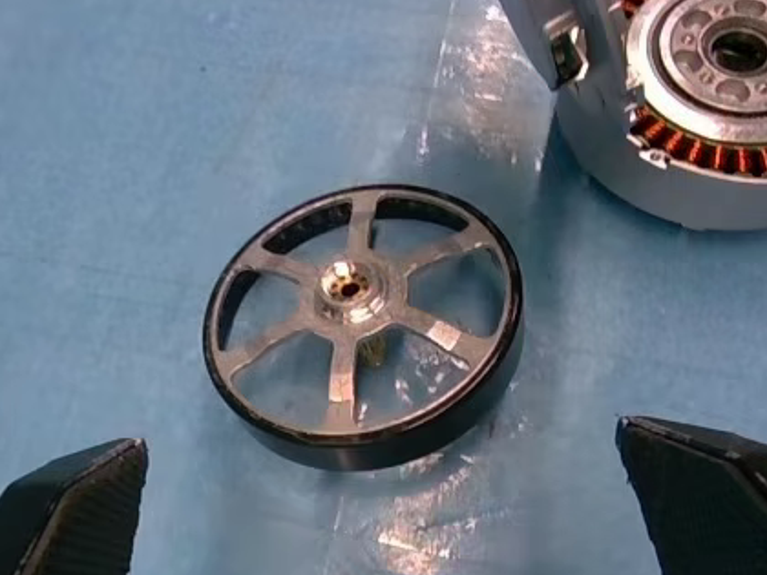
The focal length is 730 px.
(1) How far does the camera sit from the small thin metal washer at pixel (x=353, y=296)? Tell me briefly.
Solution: About 17.9 centimeters from the camera.
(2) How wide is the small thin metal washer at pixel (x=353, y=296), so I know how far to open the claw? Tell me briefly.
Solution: Around 8.0 centimeters, I'd say.
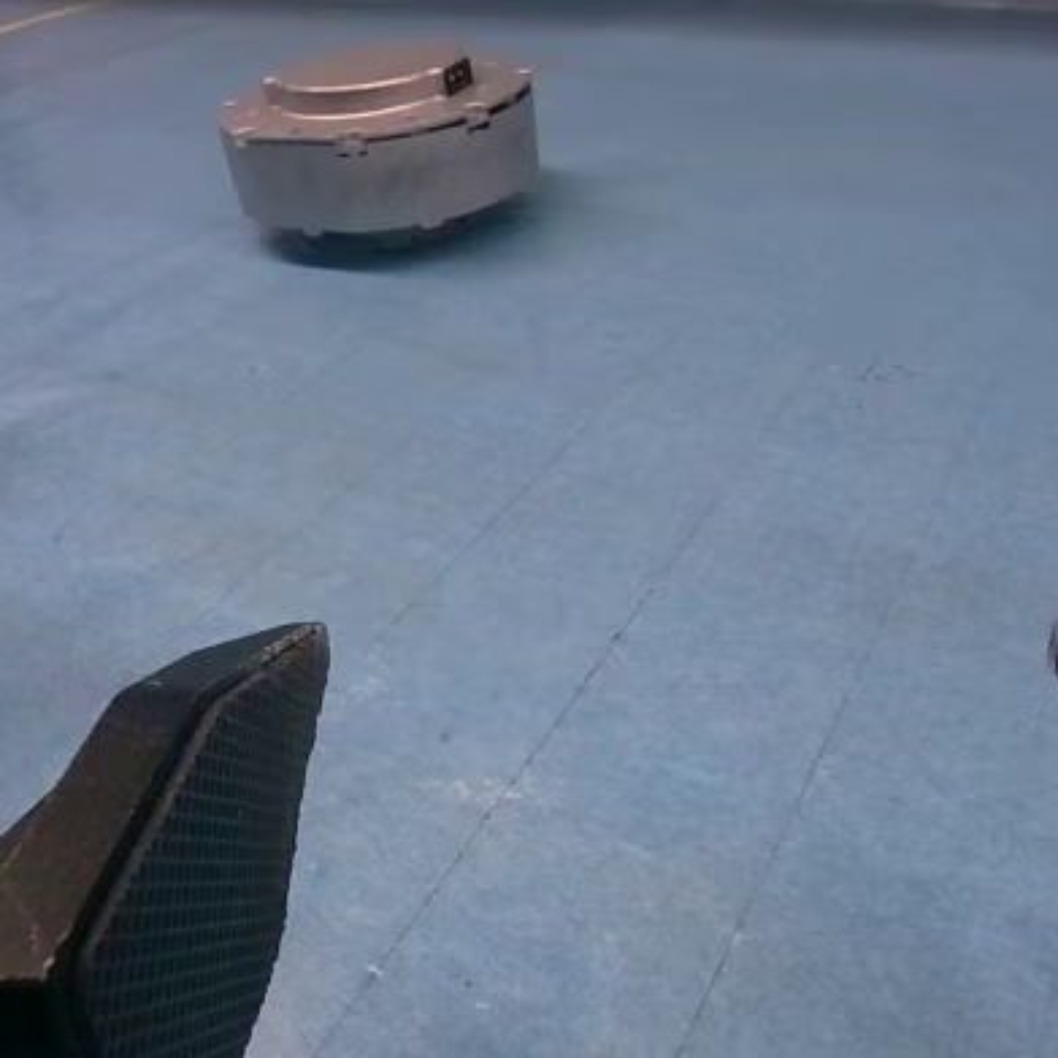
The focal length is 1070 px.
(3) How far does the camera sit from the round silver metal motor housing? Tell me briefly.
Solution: About 31.2 centimeters from the camera.
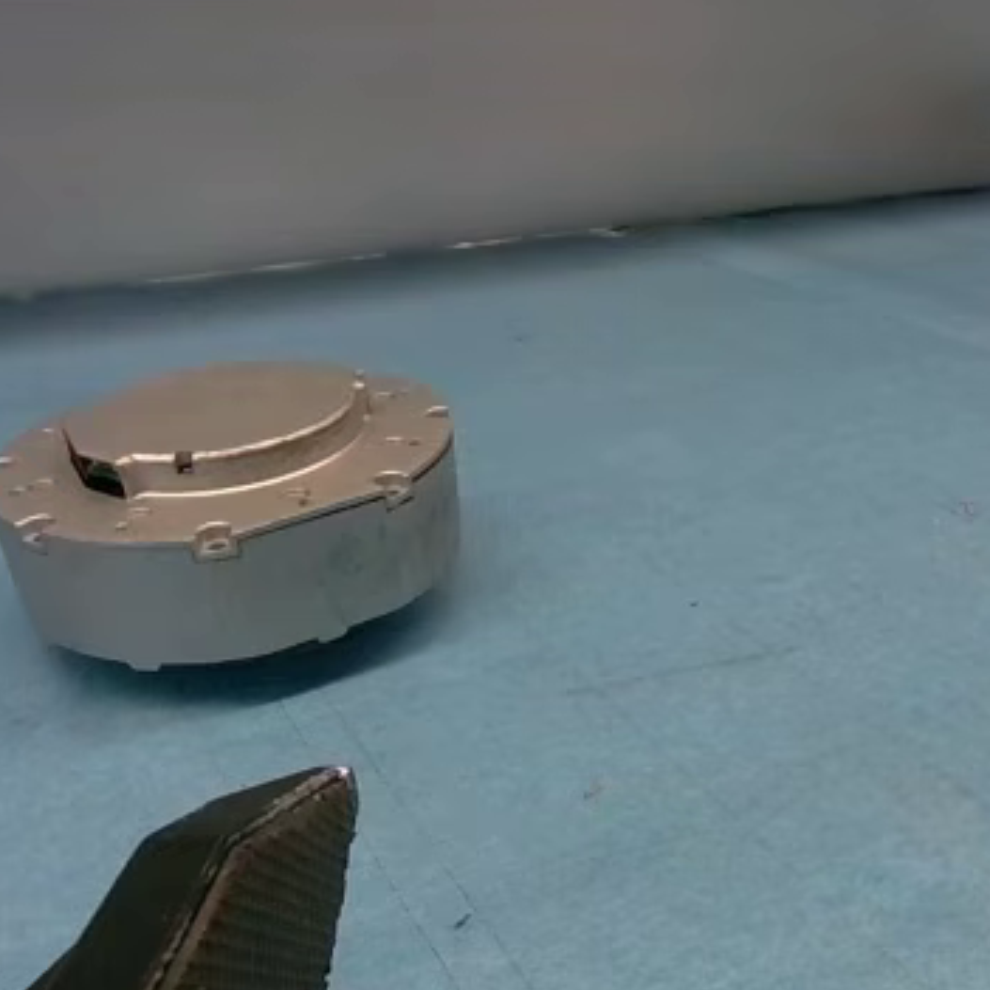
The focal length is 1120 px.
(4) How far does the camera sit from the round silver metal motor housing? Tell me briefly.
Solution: About 21.6 centimeters from the camera.
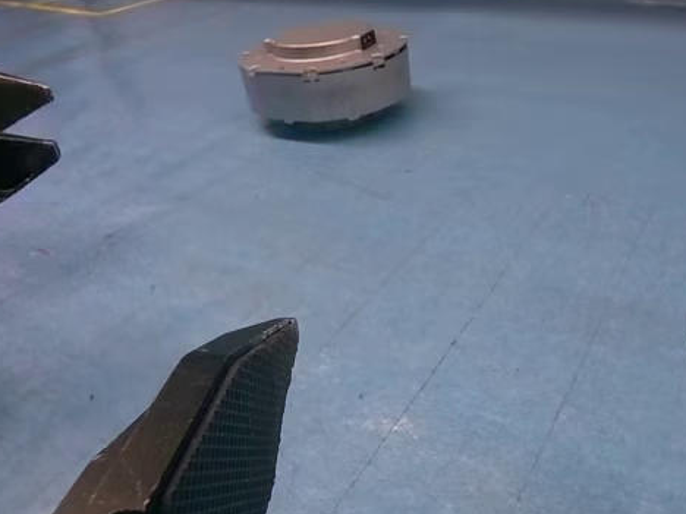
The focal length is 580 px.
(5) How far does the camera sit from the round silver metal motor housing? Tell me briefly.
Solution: About 31.8 centimeters from the camera.
